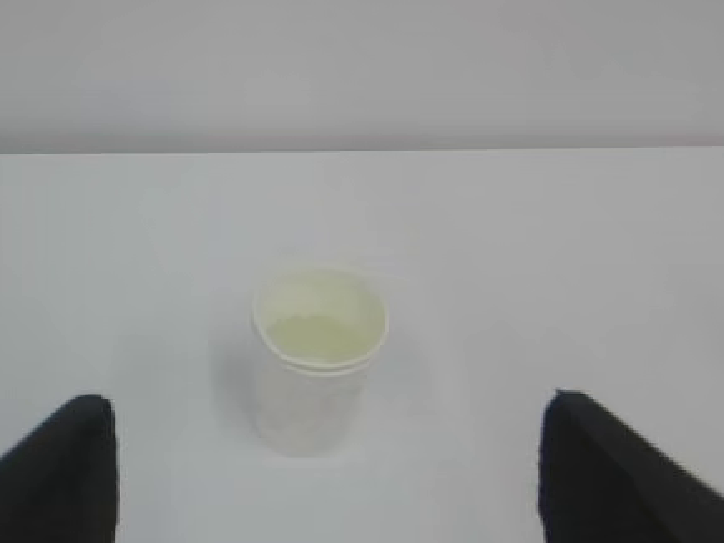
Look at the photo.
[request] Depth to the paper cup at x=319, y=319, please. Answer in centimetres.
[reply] Close to 45.2 cm.
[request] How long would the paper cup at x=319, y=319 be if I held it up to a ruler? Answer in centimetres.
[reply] Around 9.8 cm, longest side.
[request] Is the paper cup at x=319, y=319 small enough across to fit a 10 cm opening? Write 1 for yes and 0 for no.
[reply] 1
